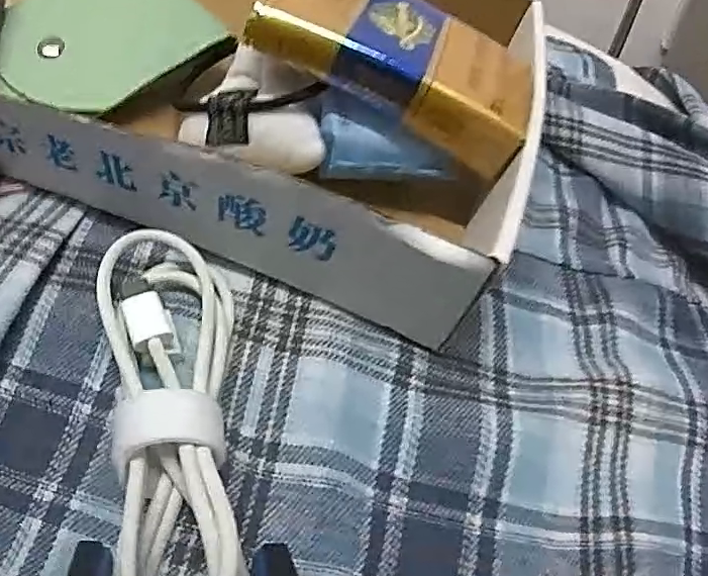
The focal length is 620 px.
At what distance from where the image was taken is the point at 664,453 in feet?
0.574

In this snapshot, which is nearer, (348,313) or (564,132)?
(348,313)

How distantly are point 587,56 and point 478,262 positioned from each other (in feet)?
0.900

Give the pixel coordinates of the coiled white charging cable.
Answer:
[172, 435]

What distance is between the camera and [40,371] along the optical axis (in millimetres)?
138

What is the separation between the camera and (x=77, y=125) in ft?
0.480

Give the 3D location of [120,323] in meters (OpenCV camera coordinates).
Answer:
(-0.059, 0.008, 0.149)

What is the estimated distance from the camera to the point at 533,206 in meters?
0.233

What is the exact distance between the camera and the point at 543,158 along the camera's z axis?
25.9 cm

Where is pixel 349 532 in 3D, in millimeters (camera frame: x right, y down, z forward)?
(1, 55, 135)

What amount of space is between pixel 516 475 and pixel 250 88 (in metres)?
0.136

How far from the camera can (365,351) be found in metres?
0.167

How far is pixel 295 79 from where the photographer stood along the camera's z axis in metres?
0.187

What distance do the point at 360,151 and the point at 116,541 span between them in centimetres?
12.8

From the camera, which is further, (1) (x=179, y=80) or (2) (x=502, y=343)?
(1) (x=179, y=80)

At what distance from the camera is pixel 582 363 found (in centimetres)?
18.9

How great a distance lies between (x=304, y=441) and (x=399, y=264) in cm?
4.8
